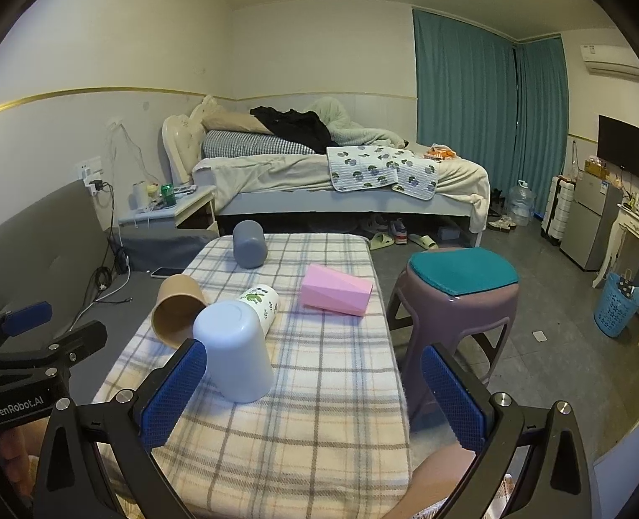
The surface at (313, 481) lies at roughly 17 centimeters from the camera.
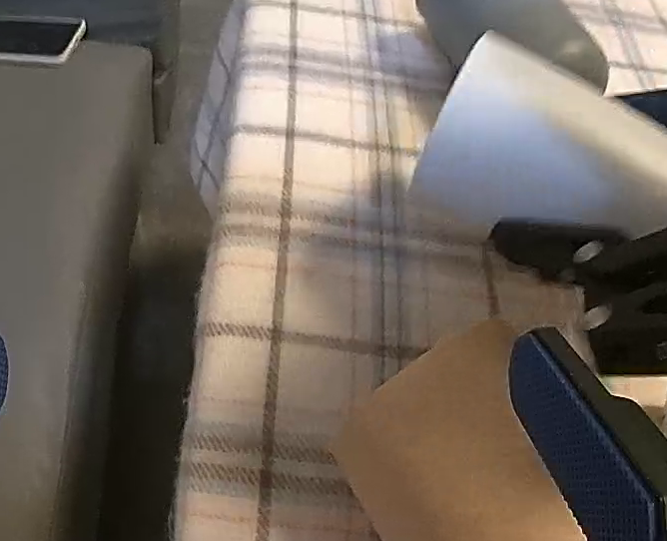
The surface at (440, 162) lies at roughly 21 centimeters from the camera.
